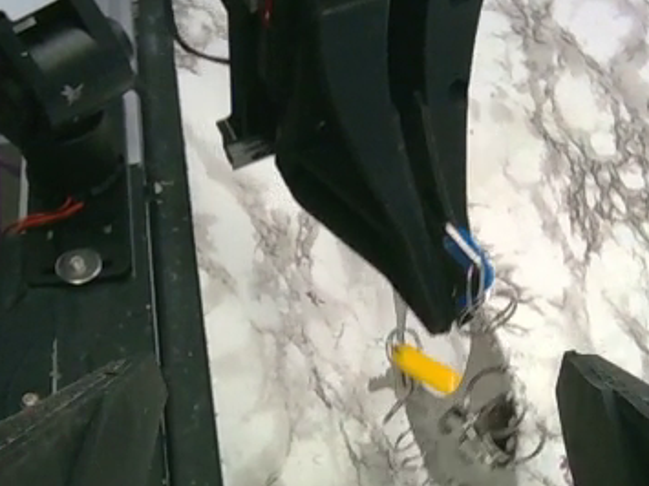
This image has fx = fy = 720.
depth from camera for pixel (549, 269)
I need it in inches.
20.6 inches

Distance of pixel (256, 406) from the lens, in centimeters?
45.2 centimeters

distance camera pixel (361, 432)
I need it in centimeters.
44.2 centimeters

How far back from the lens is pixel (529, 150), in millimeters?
601 millimeters

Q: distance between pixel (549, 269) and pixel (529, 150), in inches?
4.9 inches

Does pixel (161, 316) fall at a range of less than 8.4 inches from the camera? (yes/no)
no

